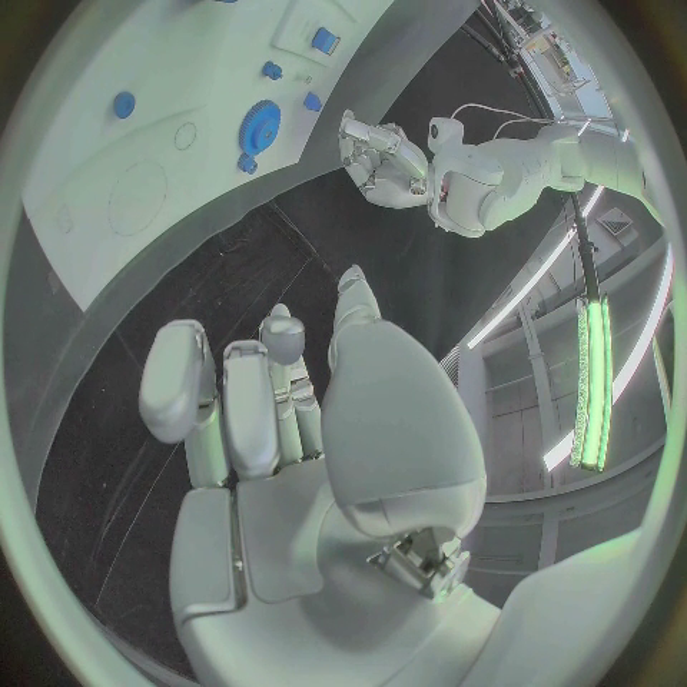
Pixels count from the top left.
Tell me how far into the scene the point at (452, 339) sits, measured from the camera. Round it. 1.15 m.
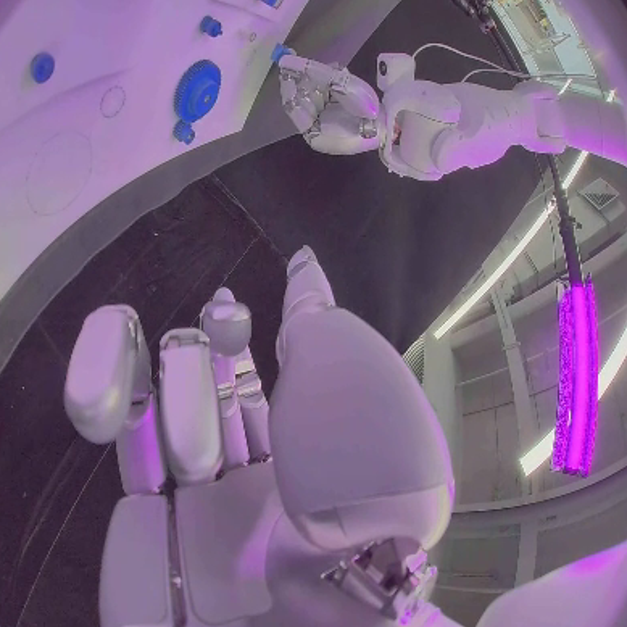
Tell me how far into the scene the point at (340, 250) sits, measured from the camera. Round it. 1.01 m.
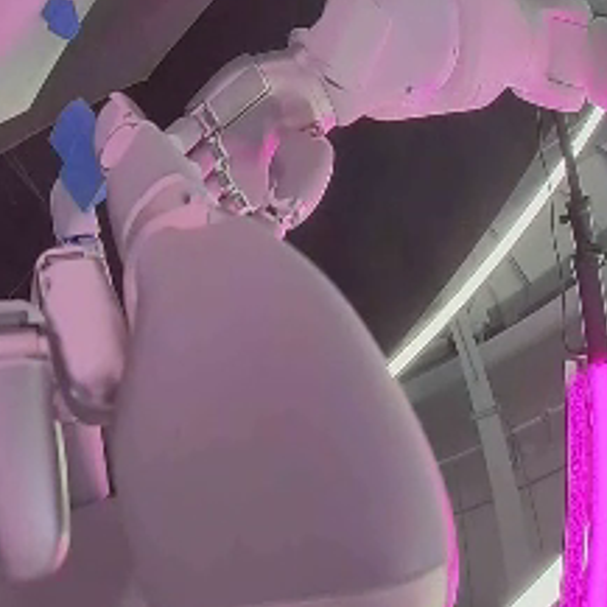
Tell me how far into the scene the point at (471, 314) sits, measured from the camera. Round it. 3.11 m.
